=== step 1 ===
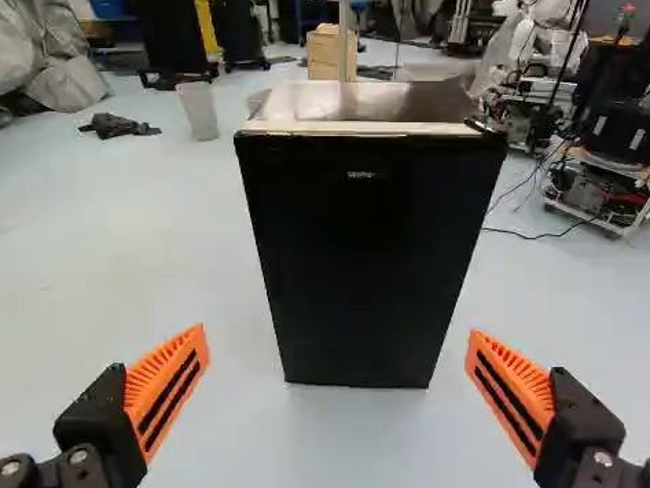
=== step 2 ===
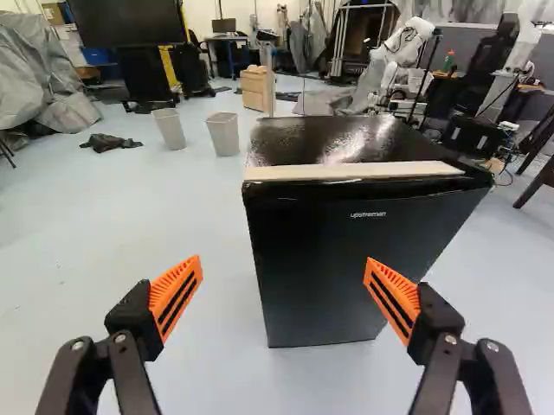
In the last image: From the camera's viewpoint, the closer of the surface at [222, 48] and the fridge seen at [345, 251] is the fridge seen at [345, 251].
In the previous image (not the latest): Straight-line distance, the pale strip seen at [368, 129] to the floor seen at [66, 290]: 150cm.
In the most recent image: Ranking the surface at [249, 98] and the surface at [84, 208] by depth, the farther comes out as the surface at [249, 98].
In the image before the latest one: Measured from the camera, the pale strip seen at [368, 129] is 58cm away.
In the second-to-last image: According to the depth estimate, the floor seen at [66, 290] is 142cm from the camera.
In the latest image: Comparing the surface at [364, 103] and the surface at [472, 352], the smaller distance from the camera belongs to the surface at [472, 352].
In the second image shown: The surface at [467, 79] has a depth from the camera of 196cm.
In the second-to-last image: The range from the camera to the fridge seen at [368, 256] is 69cm.
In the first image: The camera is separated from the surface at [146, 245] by 167cm.
